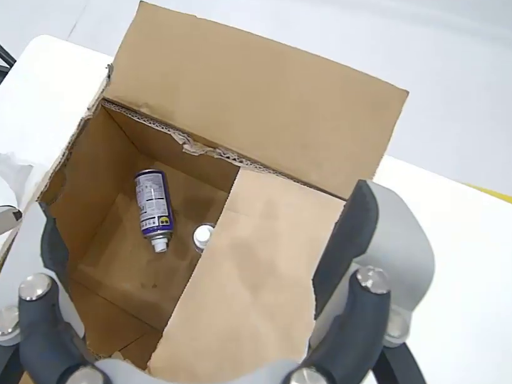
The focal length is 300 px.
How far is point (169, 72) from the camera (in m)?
0.338
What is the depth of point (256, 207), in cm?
29.0
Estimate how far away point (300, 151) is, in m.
0.301
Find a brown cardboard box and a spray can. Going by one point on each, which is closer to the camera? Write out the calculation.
Brown cardboard box: pixel (256, 91), depth ≈ 31.8 cm
Spray can: pixel (154, 209), depth ≈ 42.6 cm
Comparison: 31.8 < 42.6
Closer to the camera: brown cardboard box
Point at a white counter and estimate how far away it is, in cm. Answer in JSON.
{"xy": [477, 249], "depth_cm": 40.4}
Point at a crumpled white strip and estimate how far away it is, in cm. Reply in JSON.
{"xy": [7, 165], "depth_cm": 52.4}
